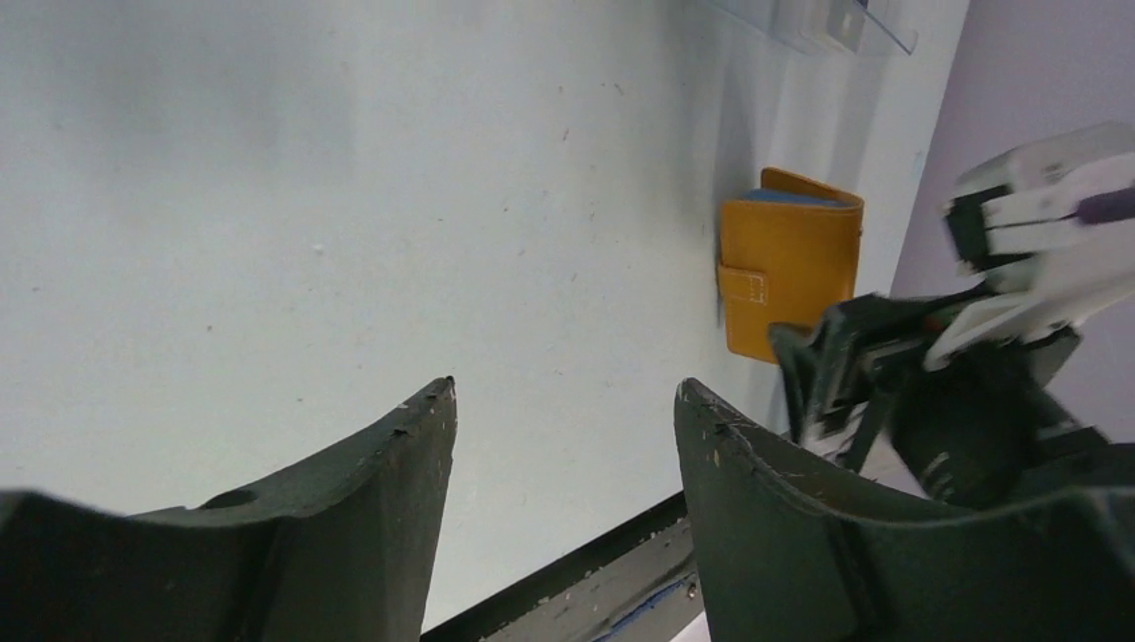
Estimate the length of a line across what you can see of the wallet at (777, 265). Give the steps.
Actual span ≈ 7.6 cm
Edge pixels: (717, 260), (856, 272)
Span in pixels = sqrt((856 - 717)^2 + (272 - 260)^2) = 140 px
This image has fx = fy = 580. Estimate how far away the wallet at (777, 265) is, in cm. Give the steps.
Distance = focal length * actual span / span in pixels = 580 * 7.6 / 140 = 31.5 cm
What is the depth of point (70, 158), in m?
0.13
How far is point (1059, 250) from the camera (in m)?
0.16
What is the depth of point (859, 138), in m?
0.48
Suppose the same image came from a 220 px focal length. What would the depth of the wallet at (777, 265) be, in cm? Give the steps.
Distance = focal length * actual span / span in pixels = 220 * 7.6 / 140 = 11.9 cm
